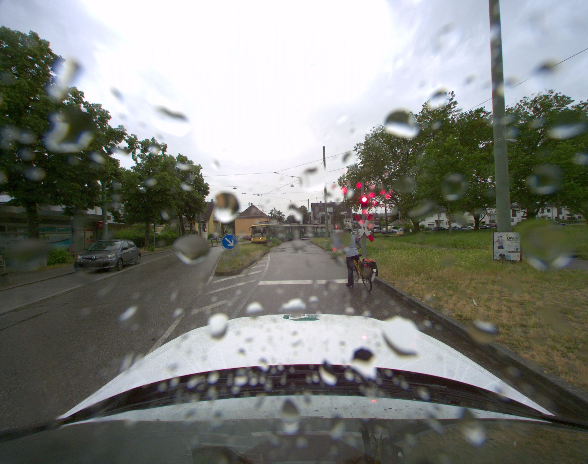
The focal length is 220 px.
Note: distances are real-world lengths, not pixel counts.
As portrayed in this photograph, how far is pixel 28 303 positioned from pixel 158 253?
1631 cm

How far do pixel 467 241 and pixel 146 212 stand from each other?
88.3ft

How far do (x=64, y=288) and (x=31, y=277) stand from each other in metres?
3.89

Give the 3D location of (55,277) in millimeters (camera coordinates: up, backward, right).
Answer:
(-1982, -9342, -10324)

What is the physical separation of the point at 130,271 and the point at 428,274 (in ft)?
42.4

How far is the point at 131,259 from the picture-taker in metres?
12.3

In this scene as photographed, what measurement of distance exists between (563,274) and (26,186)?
2293cm

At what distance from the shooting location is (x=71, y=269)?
11093 millimetres

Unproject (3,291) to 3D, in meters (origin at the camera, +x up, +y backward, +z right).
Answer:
(-1.94, -7.10, -9.51)

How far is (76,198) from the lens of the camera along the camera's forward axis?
14.0m

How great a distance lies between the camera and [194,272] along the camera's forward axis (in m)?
8.24

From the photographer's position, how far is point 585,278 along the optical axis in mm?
5137

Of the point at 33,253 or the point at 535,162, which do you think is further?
the point at 535,162

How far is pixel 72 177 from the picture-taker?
12.9 metres

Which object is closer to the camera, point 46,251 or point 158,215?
point 46,251

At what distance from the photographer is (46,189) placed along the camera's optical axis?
1272 centimetres

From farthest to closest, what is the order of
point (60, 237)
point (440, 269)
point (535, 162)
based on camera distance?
point (535, 162), point (60, 237), point (440, 269)

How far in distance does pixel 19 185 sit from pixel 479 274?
20.9m

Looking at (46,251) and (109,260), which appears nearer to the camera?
(109,260)

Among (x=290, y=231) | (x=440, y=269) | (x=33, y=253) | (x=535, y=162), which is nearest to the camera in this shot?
(x=440, y=269)

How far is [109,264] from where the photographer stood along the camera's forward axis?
34.2ft

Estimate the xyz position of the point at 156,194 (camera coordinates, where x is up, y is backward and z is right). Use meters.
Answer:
(3.49, -21.44, -13.82)

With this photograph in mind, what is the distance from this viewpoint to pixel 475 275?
232 inches
